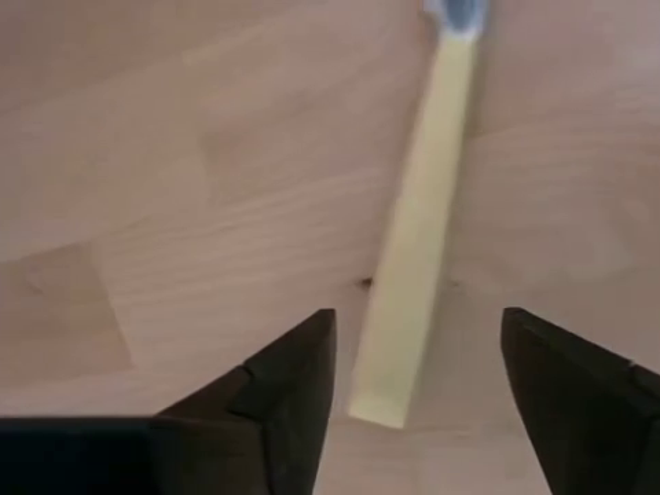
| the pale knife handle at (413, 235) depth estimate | 13.3 cm |
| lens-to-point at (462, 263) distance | 13.5 cm |
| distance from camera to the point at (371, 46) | 13.0 cm |
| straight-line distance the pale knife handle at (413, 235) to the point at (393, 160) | 2.4 cm |
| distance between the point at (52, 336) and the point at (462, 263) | 15.8 cm |
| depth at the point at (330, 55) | 13.4 cm |
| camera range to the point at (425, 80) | 12.6 cm |
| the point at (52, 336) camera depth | 18.3 cm |
